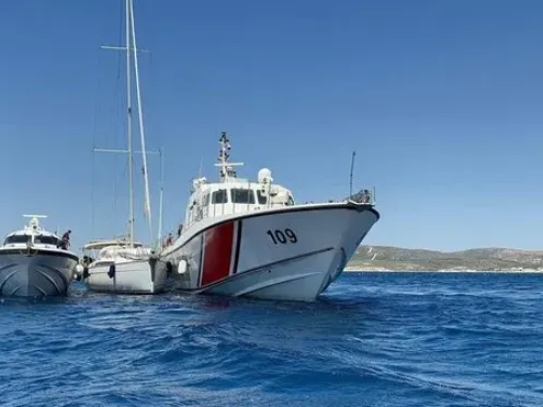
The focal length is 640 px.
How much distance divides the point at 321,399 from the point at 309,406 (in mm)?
373

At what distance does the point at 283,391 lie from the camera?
29.9ft

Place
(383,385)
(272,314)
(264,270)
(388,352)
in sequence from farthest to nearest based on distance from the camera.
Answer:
1. (264,270)
2. (272,314)
3. (388,352)
4. (383,385)

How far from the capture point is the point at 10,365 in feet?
39.0

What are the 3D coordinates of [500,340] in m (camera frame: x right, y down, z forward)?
(5.59, 3.35, 15.44)

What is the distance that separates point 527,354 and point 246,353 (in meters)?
5.88

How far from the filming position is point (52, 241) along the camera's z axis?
3538 centimetres

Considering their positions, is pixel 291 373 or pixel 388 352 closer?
pixel 291 373

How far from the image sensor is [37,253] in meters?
30.2

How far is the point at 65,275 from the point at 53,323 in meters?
13.4

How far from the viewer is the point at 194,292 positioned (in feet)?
101

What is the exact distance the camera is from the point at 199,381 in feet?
32.1

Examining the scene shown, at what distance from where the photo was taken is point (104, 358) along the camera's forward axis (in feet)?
40.6

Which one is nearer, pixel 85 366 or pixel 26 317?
pixel 85 366

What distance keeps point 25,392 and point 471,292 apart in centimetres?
4154

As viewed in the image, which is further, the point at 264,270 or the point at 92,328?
the point at 264,270

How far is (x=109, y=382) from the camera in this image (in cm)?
979

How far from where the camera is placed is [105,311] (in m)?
24.5

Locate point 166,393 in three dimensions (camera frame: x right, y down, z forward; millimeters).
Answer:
(-1485, 2677, 8984)

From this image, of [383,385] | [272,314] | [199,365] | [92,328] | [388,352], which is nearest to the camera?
[383,385]

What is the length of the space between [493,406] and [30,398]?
6.28 m

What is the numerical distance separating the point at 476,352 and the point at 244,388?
6240 mm

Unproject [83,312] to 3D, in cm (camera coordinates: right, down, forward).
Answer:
(-714, 413, 2429)
